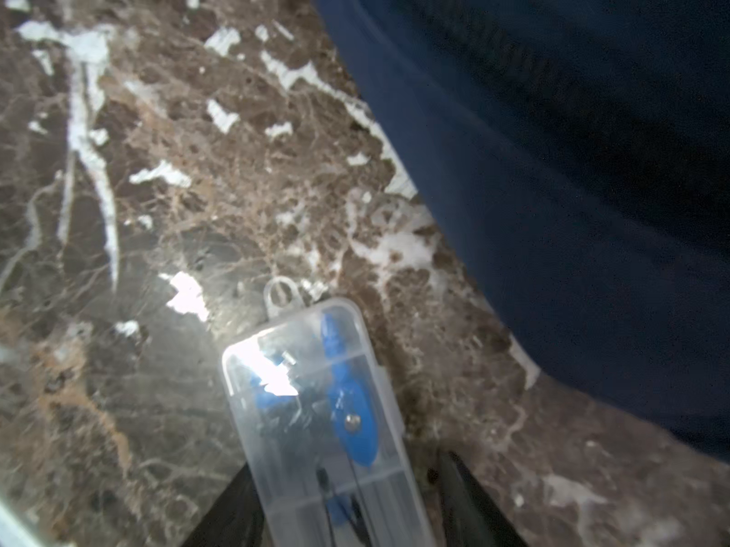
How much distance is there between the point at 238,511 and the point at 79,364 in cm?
7.7

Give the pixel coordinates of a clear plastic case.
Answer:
(314,402)

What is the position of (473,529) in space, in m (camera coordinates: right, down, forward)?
(0.023, 0.051, 0.067)

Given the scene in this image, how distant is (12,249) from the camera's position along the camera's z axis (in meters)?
0.098

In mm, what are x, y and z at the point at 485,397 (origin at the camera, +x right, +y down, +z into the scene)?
(38, 37, 99)

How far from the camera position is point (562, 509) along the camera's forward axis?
0.327 ft

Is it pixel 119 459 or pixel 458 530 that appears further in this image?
pixel 119 459

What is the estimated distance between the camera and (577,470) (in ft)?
0.327

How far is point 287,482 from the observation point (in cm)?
9.1

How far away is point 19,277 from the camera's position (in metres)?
0.098

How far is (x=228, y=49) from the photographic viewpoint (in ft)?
0.324

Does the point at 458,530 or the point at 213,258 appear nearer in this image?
the point at 458,530

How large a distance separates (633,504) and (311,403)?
105mm

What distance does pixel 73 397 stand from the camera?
0.098 meters

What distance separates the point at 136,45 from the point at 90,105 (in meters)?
0.024

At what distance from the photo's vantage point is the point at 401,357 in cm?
9.9

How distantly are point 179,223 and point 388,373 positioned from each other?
82 millimetres
